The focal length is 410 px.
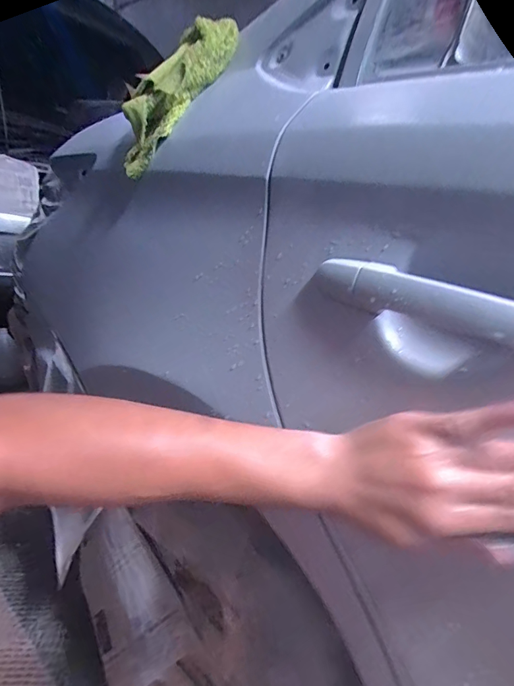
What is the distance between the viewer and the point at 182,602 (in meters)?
0.597

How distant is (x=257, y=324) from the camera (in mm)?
414

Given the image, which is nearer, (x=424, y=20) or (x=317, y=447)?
(x=317, y=447)

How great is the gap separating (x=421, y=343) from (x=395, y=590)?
200 millimetres

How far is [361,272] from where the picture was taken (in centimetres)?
33.4

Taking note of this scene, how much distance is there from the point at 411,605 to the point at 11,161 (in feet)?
5.614

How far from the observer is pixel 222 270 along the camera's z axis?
453 millimetres

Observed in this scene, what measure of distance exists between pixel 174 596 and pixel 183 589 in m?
0.025

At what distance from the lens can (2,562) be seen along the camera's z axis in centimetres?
101.5

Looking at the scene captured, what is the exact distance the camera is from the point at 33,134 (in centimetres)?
141.1

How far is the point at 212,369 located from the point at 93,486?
0.199 m

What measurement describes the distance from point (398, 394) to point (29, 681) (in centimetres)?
93.3

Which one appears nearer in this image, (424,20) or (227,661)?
(424,20)

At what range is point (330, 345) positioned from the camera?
360mm

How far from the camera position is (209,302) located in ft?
1.544

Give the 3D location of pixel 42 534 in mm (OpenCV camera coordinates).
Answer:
(-575, 513, 1089)

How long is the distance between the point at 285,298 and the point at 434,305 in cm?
14.3

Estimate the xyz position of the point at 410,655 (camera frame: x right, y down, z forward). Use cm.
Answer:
(13.1, 26.6, 34.6)

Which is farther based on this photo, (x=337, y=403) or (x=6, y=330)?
(x=6, y=330)

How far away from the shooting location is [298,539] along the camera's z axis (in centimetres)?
48.1

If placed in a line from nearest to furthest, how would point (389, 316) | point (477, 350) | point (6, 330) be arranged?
point (477, 350)
point (389, 316)
point (6, 330)

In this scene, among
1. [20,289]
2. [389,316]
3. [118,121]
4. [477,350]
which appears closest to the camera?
[477,350]

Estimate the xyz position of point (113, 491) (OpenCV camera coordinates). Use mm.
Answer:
(-99, 102, 279)
